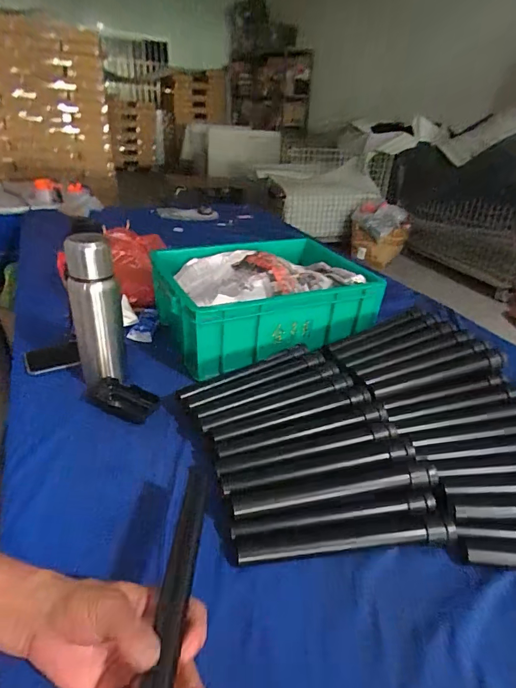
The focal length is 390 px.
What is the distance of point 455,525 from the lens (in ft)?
1.443

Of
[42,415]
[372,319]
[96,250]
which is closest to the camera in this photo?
[96,250]

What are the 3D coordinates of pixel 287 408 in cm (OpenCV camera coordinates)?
(4.3, 9.4, 56.2)

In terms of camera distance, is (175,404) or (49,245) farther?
(49,245)

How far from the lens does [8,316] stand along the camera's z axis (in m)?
1.282

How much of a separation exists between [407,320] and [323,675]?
0.579 m

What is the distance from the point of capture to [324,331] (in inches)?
29.81

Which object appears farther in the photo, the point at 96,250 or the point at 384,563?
the point at 96,250

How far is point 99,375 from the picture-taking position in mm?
635

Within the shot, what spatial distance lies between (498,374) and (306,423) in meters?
0.340

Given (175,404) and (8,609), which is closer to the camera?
(8,609)

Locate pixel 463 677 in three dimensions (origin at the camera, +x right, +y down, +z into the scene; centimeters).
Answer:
(17.9, 29.1, 33.9)

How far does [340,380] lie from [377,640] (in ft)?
1.114

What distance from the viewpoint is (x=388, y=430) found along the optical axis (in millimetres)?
534

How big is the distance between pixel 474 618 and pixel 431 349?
0.399 m

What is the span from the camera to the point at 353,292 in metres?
0.718

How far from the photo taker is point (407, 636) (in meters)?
0.362

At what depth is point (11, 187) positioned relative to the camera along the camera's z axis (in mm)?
1614

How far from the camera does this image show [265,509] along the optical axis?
43.2cm

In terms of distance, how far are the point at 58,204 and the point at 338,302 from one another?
1327 millimetres

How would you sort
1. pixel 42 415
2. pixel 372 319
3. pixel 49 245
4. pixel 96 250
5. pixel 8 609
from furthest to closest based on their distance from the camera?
pixel 49 245 → pixel 372 319 → pixel 42 415 → pixel 96 250 → pixel 8 609

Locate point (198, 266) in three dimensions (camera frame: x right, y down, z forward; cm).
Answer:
(-12.4, -15.9, 80.2)

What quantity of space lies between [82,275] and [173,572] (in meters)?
0.400
